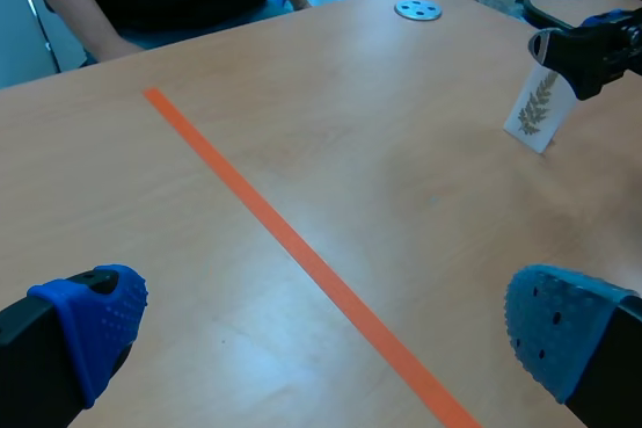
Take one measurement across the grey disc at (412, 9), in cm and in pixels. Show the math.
True span ≈ 7.6 cm
Endpoints: (395, 9), (440, 9)
Span in pixels = 440 − 395 = 45 px
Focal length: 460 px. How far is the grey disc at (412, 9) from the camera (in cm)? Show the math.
Depth = focal length × true span / span in pixels = 460 × 7.6 / 45 = 77.7 cm
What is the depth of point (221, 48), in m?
0.63
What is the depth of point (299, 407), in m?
0.32
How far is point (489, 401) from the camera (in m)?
0.32
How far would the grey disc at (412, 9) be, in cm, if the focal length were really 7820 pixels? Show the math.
Depth = focal length × true span / span in pixels = 7820 × 7.6 / 45 = 1320.7 cm
